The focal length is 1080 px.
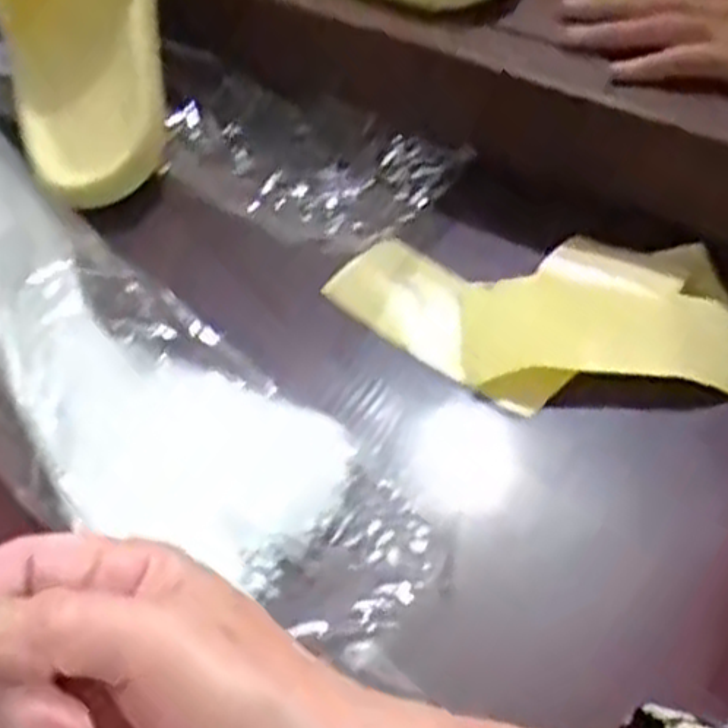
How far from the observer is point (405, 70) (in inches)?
24.18

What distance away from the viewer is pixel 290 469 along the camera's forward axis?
495mm

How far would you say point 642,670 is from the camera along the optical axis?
2.062ft

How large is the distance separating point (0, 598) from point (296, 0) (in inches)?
17.44

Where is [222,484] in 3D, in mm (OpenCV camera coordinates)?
(-65, 55, 493)

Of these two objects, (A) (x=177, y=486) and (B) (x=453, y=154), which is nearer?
(A) (x=177, y=486)

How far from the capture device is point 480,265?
2.036 ft

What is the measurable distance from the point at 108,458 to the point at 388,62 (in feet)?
0.930

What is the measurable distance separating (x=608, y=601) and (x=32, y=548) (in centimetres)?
38.2

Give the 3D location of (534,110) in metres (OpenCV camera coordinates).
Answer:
(0.093, -0.138, 0.584)

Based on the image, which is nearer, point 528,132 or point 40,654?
point 40,654

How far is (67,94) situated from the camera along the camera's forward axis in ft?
2.075

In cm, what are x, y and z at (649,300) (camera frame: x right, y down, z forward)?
(14.6, -3.3, 55.7)

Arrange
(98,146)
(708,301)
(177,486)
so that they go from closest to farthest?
(177,486), (708,301), (98,146)

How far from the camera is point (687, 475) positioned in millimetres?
540

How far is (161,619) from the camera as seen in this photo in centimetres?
29.3

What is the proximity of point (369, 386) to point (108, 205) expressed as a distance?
18.8cm

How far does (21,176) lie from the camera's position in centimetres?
61.3

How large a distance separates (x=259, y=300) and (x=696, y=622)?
0.296 m

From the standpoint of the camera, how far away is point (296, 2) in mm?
633

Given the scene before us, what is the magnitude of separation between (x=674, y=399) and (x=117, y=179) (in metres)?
0.326

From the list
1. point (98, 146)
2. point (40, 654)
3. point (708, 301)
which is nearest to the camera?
point (40, 654)

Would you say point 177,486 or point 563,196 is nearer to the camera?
point 177,486
